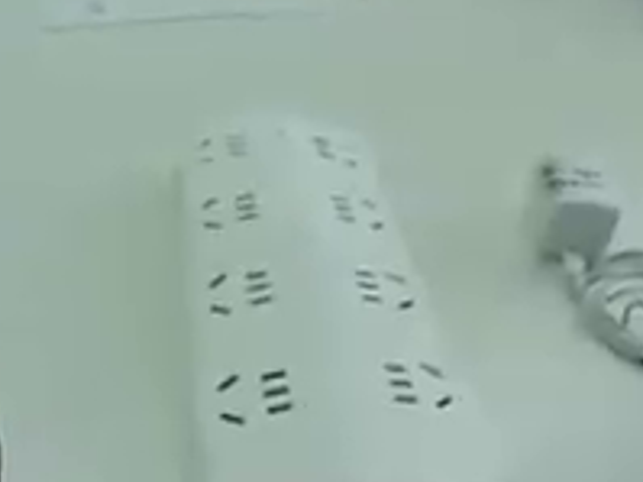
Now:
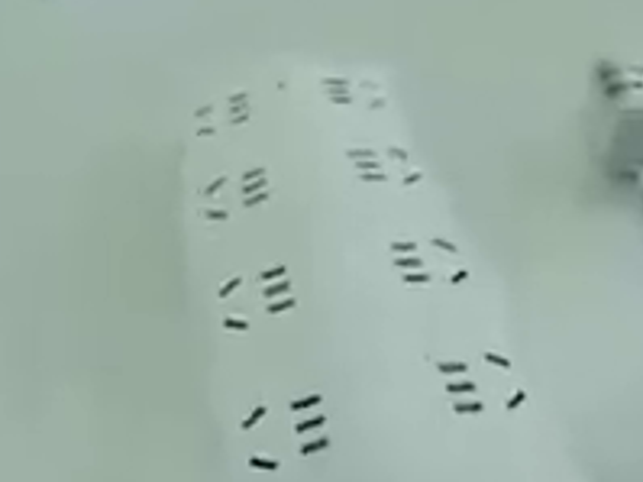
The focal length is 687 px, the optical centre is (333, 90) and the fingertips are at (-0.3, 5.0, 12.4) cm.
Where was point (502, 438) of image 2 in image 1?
[433, 427]
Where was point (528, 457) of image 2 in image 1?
[454, 445]
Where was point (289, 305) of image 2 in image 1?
[267, 301]
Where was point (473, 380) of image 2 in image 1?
[410, 380]
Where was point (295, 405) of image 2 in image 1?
[264, 377]
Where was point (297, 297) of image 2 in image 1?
[275, 295]
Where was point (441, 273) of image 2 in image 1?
[392, 299]
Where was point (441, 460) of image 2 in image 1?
[382, 435]
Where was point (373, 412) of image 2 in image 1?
[329, 390]
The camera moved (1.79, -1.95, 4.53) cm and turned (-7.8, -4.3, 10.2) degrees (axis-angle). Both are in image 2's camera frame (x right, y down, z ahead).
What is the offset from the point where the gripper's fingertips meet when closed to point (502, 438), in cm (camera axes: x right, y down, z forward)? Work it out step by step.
Same point in image 1: (433, 427)
Lens distortion: significant, but it mostly cancels in the depth
Without the rotation = (433, 427) rotated by (7.8, 4.3, -10.2) degrees = (528, 296)
Disparity in y = 296 - 438 = -142 px
Pixels from centre = 296 - 90 = 206 px
Depth = (focal length * move down - pixels from centre * move ahead) / disparity = (687 * (-1.95) - 206 * 4.53) / (-142) = (-1339.65 - 933.18) / (-142) = -2272.83 / (-142) = 16.0 cm
Right of the camera ~ 4.4 cm
Down from the camera ~ 9.1 cm
Offset = (right, down, depth) - fingertips = (4.4, 9.1, 16.0) - (-0.3, 5.0, 12.4) = (4.7, 4.1, 3.6) cm
Would the fingertips close on that exact spot? no
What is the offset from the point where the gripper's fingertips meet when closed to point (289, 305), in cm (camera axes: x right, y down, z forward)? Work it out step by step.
Same point in image 1: (267, 301)
Lens distortion: small
Without the rotation = (267, 301) rotated by (7.8, 4.3, -10.2) degrees = (349, 206)
Disparity in y = 206 - 305 = -99 px
Pixels from centre = 206 - 90 = 116 px
Depth = (focal length * move down - pixels from centre * move ahead) / disparity = (687 * (-1.95) - 116 * 4.53) / (-99) = (-1339.65 - 525.48) / (-99) = -1865.13 / (-99) = 18.8 cm
Right of the camera ~ -1.3 cm
Down from the camera ~ 6.1 cm
Offset = (right, down, depth) - fingertips = (-1.3, 6.1, 18.8) - (-0.3, 5.0, 12.4) = (-1.0, 1.1, 6.4) cm
Would the fingertips close on that exact spot? no
